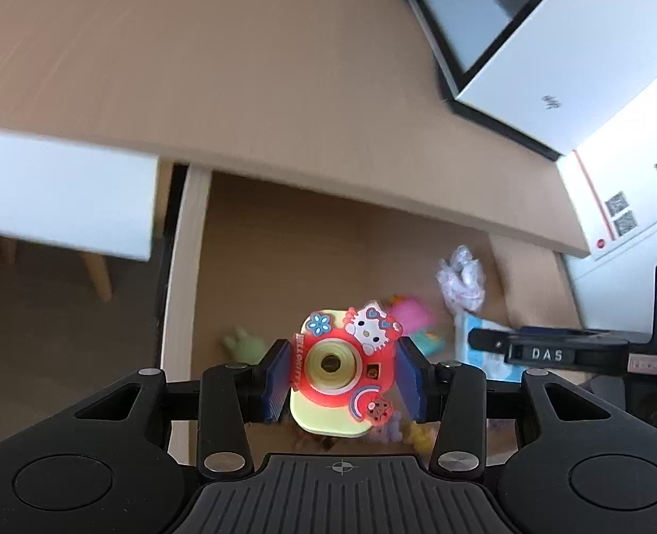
**Where along the depth axis is the point at (47, 319), counting from the camera? (in m)**
0.858

**Find the distance between the point at (541, 432) and the camera. (in m)**
0.064

**Would you say the point at (508, 184) lies more than 0.3m from where the camera is? Answer yes or no.**
yes

